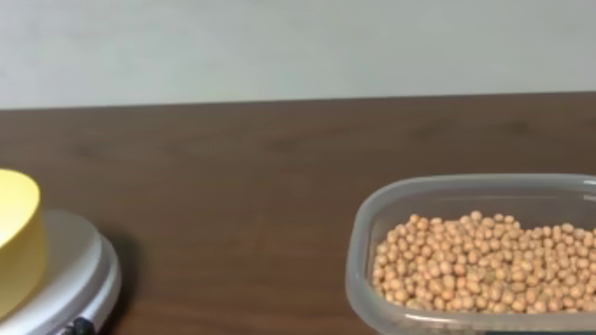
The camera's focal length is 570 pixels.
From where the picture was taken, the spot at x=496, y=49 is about 0.560 metres away.
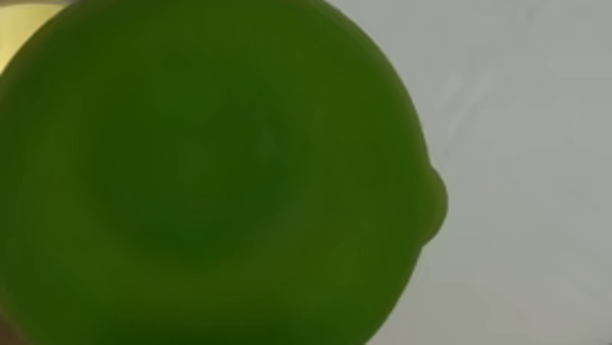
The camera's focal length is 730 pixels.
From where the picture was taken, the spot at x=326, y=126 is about 0.073 metres away.
